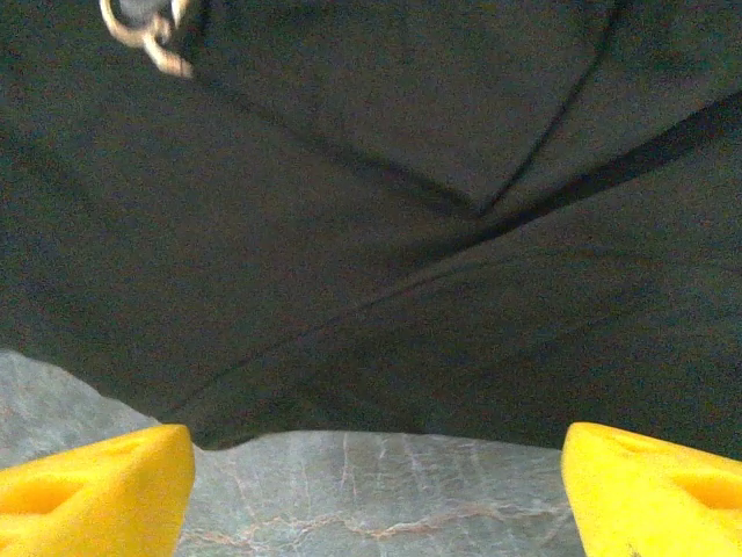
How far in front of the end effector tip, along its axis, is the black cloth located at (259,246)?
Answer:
Around 8.5 cm
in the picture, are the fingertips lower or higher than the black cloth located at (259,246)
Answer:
Lower
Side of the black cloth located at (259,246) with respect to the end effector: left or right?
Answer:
Left
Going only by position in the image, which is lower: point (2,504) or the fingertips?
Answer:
Point (2,504)
